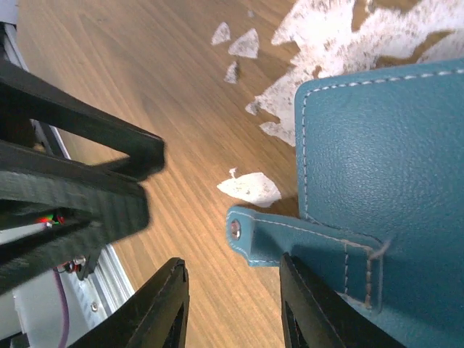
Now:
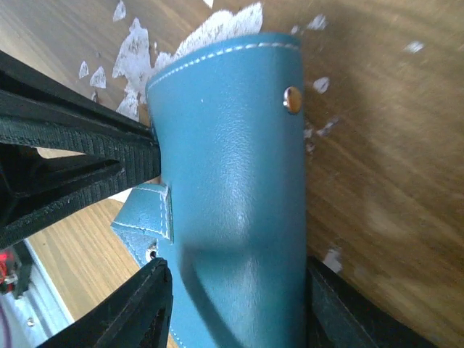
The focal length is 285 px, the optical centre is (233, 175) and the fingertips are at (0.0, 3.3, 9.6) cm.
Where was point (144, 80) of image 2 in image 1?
[333, 48]
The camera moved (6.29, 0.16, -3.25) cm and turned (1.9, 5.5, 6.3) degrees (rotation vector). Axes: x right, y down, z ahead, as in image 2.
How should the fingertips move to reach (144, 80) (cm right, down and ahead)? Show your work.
In image 1: (333, 48)
Lens distortion: small
With the camera's turn undone = (333, 48) rotated by (-1.9, -5.5, -6.3) degrees = (289, 54)
Shift in x = 289 - 144 = 145 px
Pixels from centre = 289 - 233 = 56 px
Depth = (focal length * move right - pixels from centre * move ahead) / shift = (285 * 6.29 - 56 * (-3.25)) / 145 = (1792.65 - (-182)) / 145 = 1974.65 / 145 = 13.6 cm
Right of the camera = (x - centre x) * depth / focal length = (144 - 233) * 13.6 / 285 = -4.2 cm
Down from the camera = (y - centre y) * depth / focal length = (80 - 175) * 13.6 / 285 = -4.5 cm
From the fingertips = (right, down, depth) - fingertips = (-4.2, -4.5, 13.6) - (0.0, 3.3, 9.6) = (-4.2, -7.8, 4.0) cm
If I closed now, would that point be between the fingertips? no
